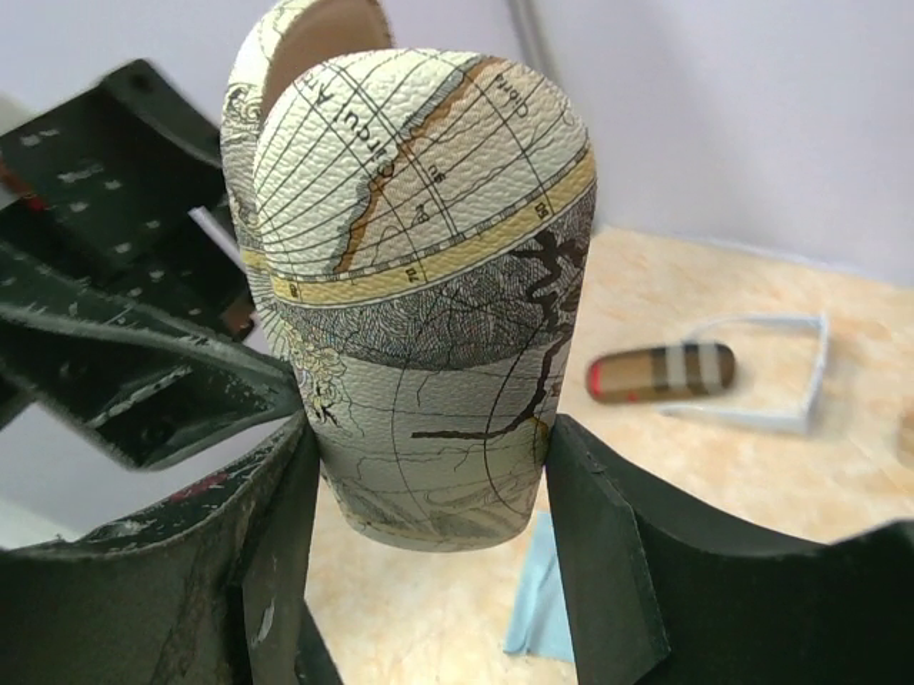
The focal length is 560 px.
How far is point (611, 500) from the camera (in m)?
0.088
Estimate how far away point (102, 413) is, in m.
0.164
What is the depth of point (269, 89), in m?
0.100
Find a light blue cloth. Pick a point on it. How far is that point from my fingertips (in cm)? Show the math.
Where the fingertips would meet: at (442, 423), depth ≈ 14.9 cm
Light blue cloth: at (537, 631), depth ≈ 46.6 cm
Ahead = object depth - fingertip depth = 46.6 - 14.9 = 31.7 cm
Right of the fingertips ≈ 7.1 cm
Down from the fingertips ≈ 21.8 cm
Straight-line distance = √(ahead² + right² + down²) = √(31.7² + 7.1² + 21.8²) = 39.1 cm
